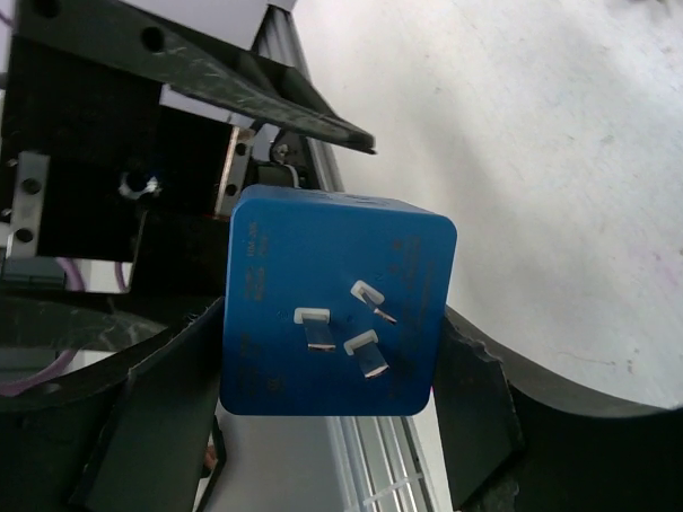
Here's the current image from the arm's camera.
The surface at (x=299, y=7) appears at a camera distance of 0.574 meters.
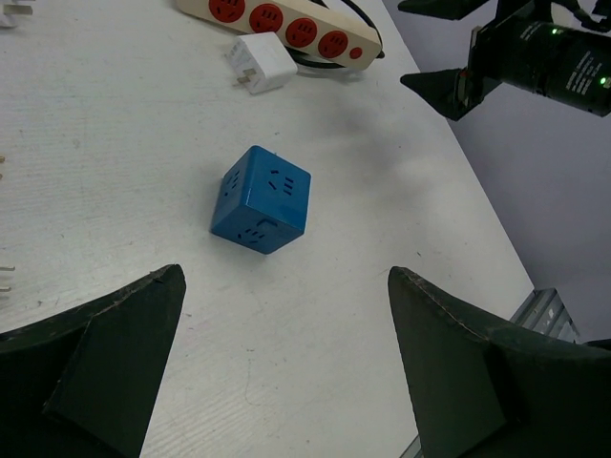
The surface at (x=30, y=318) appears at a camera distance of 0.223 meters.
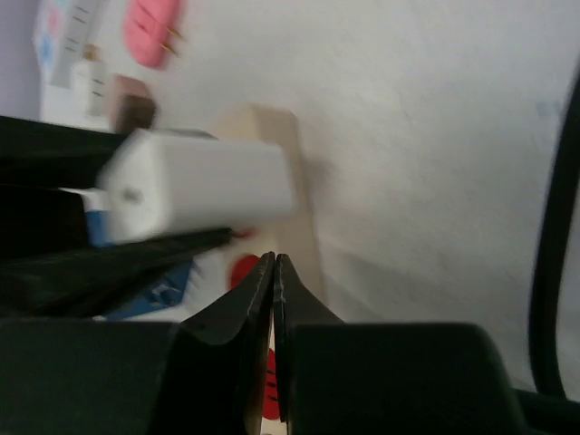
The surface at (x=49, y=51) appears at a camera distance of 0.413 meters.
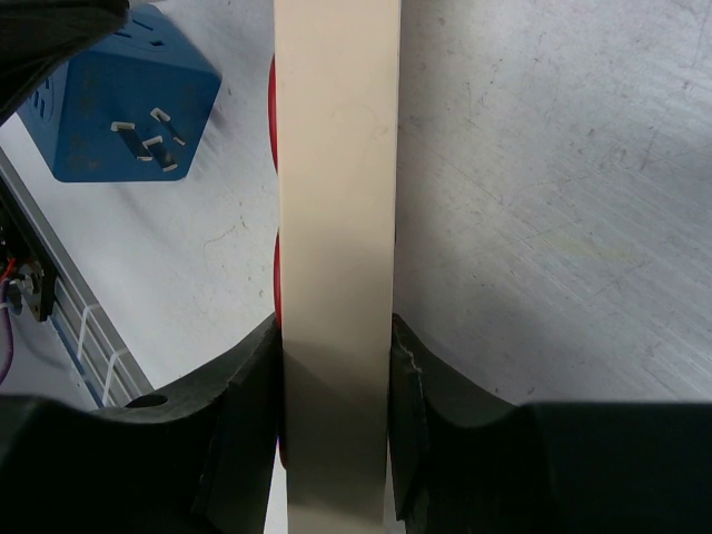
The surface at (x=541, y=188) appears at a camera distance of 0.117 meters.
